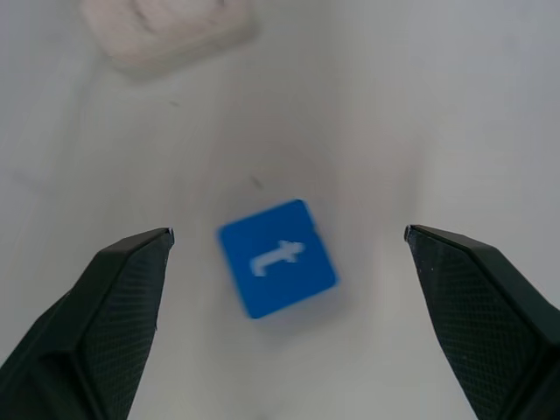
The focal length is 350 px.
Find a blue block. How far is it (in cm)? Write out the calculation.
Position in the image: (277, 258)
Opposite edges: (258, 214), (295, 301)
Size in the image = √((295 − 258)² + (301 − 214)²) = 95 px
Actual size ≈ 3.2 cm
Distance = focal length × actual size ÷ size in the image = 350 × 3.2 ÷ 95 = 11.8 cm
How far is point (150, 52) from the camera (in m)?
0.148
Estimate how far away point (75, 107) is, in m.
0.147
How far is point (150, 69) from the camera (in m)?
0.150
